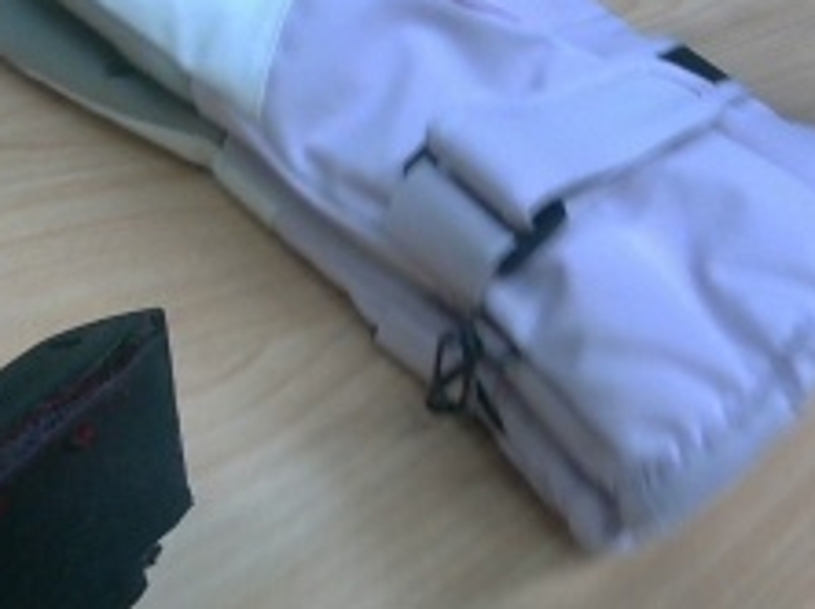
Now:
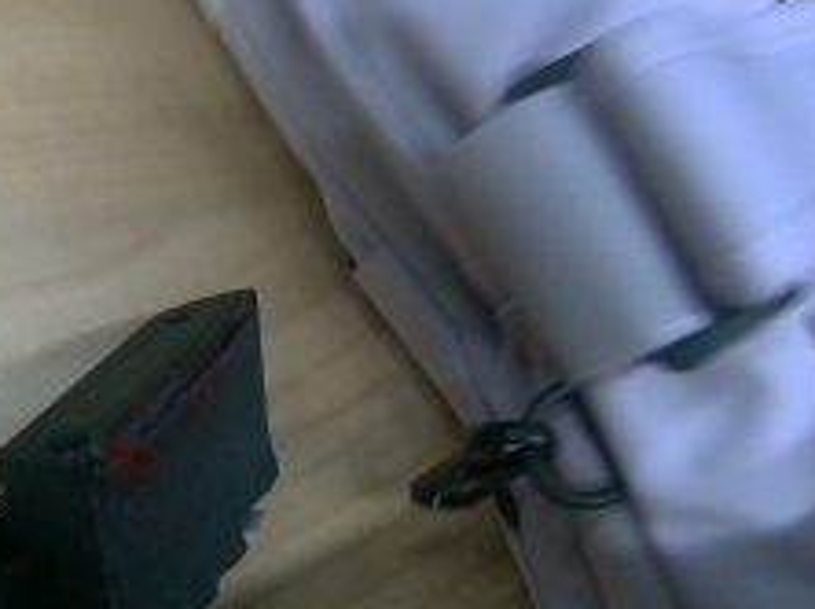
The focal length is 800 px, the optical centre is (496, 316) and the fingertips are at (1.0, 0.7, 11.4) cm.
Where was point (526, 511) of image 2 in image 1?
[507, 420]
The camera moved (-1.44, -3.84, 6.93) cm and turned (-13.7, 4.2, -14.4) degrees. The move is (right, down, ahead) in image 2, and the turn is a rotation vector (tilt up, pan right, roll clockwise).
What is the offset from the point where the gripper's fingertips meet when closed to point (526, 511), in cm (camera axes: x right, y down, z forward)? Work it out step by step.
In image 1: (507, 420)
Lens distortion: small
With the camera's turn undone = (507, 420) rotated by (13.7, -4.2, 14.4) degrees = (446, 222)
Shift in y = 222 - 511 = -289 px
Pixels from centre = 222 - 316 = -94 px
Depth = (focal length * move down - pixels from centre * move ahead) / shift = (800 * (-3.84) - (-94) * 6.93) / (-289) = (-3072 - (-651.42)) / (-289) = -2420.58 / (-289) = 8.4 cm
Right of the camera = (x - centre x) * depth / focal length = (526 - 496) * 8.4 / 800 = 0.3 cm
Down from the camera = (y - centre y) * depth / focal length = (511 - 316) * 8.4 / 800 = 2.0 cm
Offset = (right, down, depth) - fingertips = (0.3, 2.0, 8.4) - (1.0, 0.7, 11.4) = (-0.7, 1.3, -3.0) cm
Between the fingers? maybe
